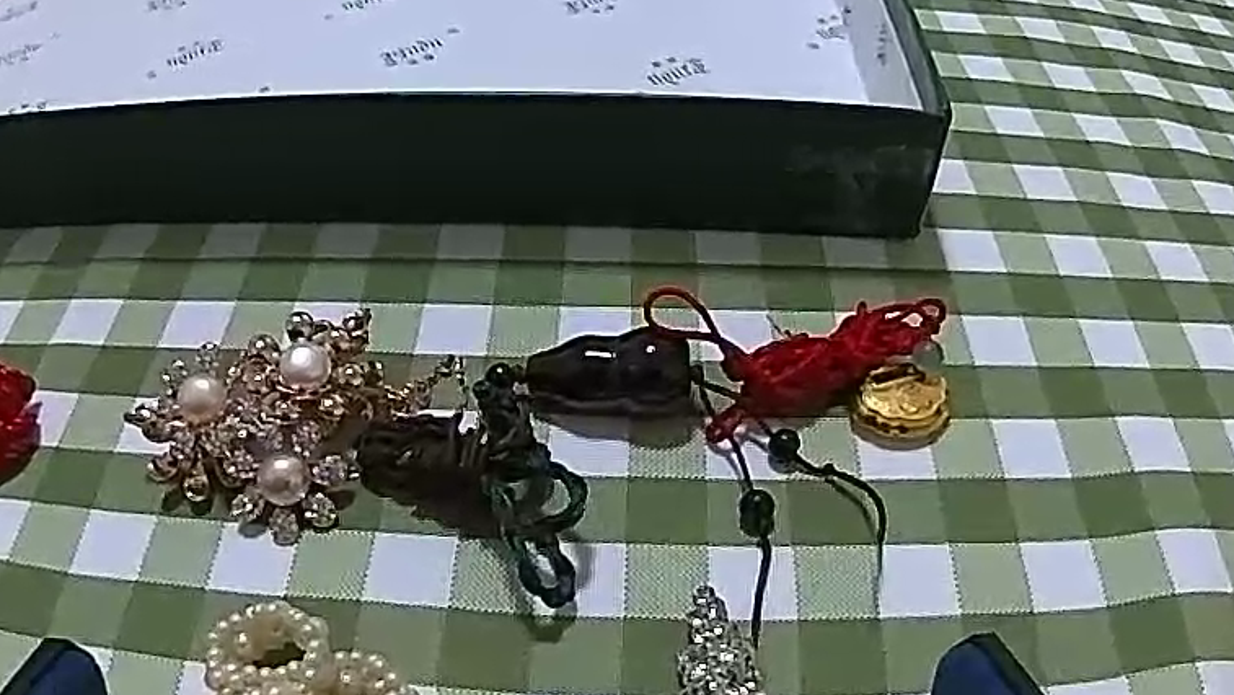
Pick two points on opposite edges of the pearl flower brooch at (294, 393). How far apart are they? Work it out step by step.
Actual span: about 4.9 cm
Endpoints: (197, 507), (366, 310)
Span in the image = sqrt((366 - 197)^2 + (507 - 310)^2) = 260 px
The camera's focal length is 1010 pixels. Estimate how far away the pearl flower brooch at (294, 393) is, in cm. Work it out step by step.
Depth = focal length * actual span / span in the image = 1010 * 4.9 / 260 = 19.0 cm
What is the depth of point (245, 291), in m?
0.22
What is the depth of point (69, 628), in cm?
16.3
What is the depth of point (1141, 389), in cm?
18.5
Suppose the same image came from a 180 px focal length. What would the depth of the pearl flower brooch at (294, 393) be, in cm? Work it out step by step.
Depth = focal length * actual span / span in the image = 180 * 4.9 / 260 = 3.4 cm
